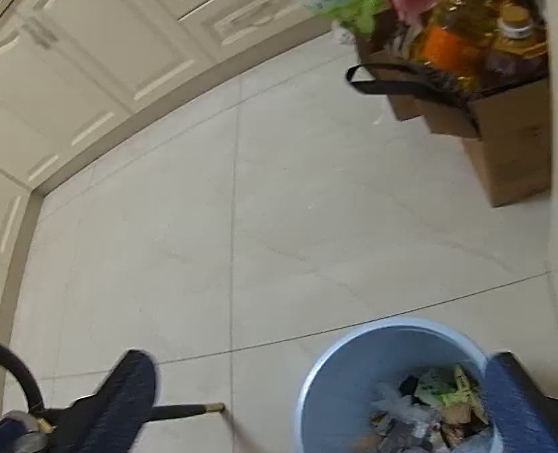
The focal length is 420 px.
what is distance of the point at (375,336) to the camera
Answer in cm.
Estimated at 47.1 cm.
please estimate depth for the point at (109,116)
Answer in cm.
146.6 cm from the camera.
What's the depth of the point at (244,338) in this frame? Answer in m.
Roughly 0.871 m.
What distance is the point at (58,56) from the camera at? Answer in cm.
Approximately 120.8 cm.
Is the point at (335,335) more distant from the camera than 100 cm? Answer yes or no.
No
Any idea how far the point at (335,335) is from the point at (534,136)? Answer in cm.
Approximately 50.2 cm.
